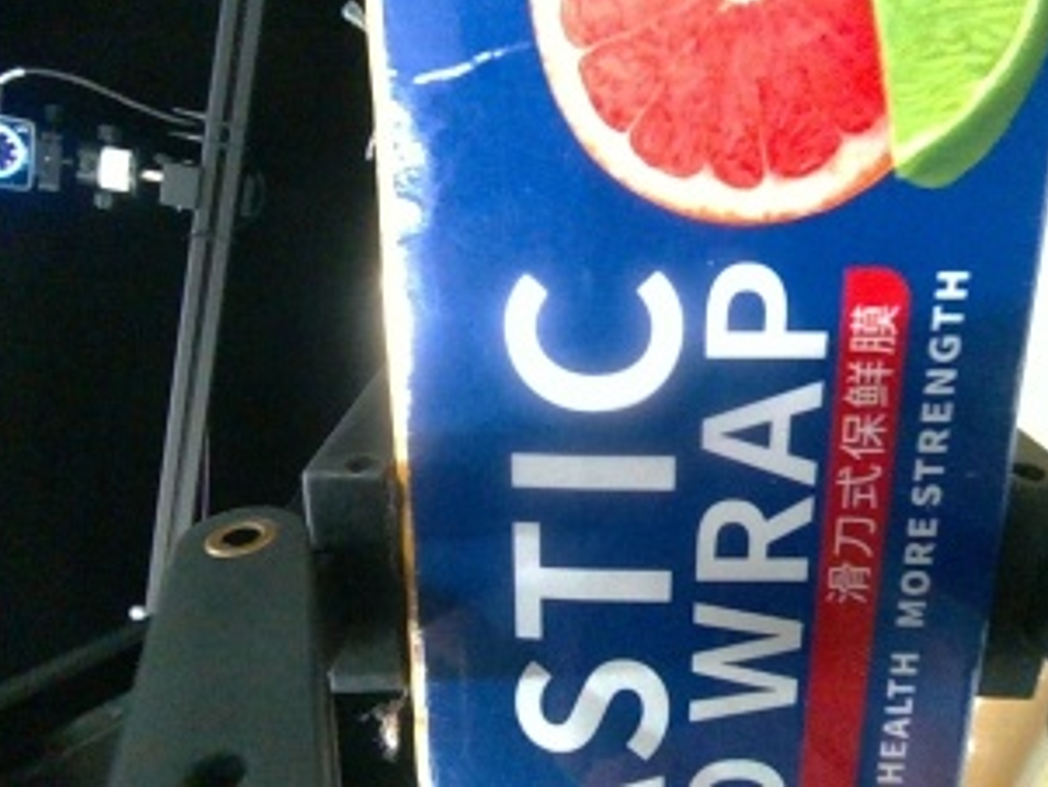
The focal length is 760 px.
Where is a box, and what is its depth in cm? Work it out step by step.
Position in the image: (712, 238)
Endpoints: (391, 369), (1018, 369)
Size in pixels = 1018 - 391 = 627 px
True size ≈ 5.6 cm
Distance from the camera = focal length × true size / size in pixels = 760 × 5.6 / 627 = 6.8 cm
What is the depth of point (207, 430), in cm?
84.5
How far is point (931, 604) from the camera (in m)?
0.072
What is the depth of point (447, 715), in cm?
7.7
